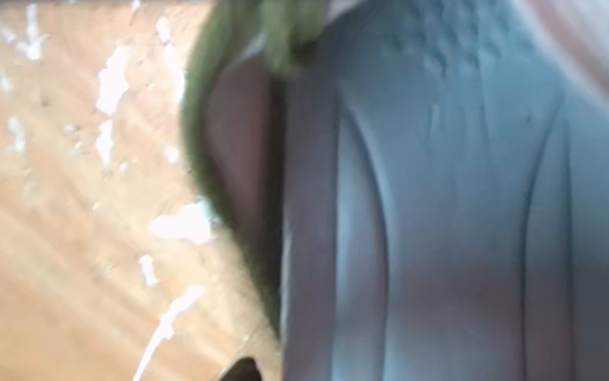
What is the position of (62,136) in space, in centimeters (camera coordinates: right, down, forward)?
(-7.4, -1.9, 19.3)

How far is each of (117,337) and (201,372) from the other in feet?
0.10

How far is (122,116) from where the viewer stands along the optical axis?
183 millimetres

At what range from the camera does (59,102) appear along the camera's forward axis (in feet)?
0.62

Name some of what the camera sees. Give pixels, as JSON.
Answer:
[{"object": "grey insole", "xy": [455, 237]}]

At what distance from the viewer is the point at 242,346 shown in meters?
0.20

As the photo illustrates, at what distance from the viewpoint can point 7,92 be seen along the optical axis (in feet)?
0.64

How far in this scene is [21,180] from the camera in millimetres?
205

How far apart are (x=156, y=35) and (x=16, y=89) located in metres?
0.05

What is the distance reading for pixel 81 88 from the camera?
0.18 metres

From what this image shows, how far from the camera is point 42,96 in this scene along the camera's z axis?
0.19 metres

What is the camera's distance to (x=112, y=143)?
7.42 inches

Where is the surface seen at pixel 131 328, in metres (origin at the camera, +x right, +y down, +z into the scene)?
(-0.055, 0.042, 0.213)
